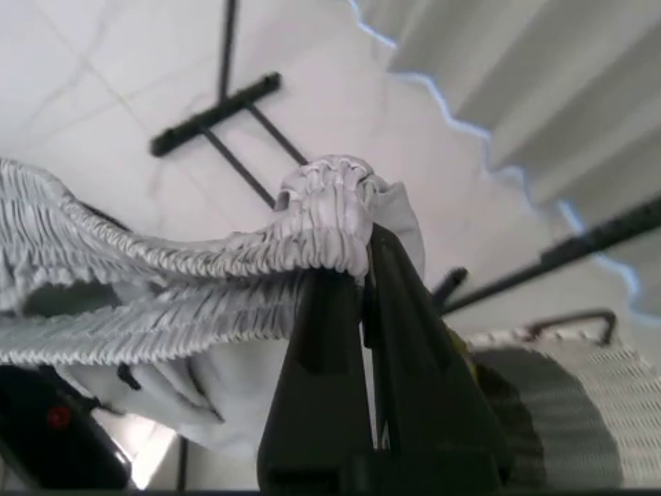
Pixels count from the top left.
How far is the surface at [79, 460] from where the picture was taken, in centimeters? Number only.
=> 58.4
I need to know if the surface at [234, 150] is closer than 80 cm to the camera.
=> nope
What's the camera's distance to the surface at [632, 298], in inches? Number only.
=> 50.8
